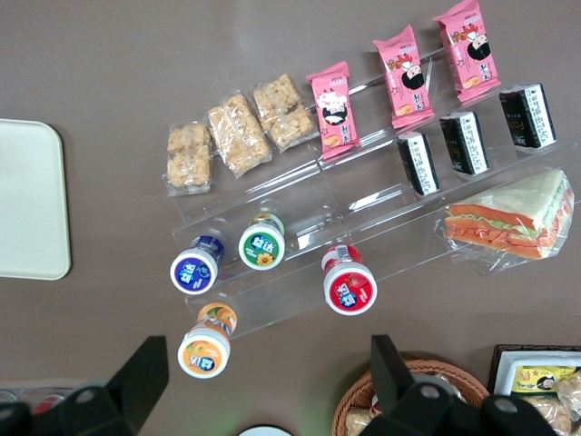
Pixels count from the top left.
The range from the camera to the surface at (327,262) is 419 millimeters.
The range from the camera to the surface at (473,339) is 636 millimeters.
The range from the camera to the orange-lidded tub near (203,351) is 380 millimeters.
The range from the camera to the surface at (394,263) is 603 millimeters.
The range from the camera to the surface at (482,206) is 375 millimeters.
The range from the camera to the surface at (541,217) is 330 millimeters.
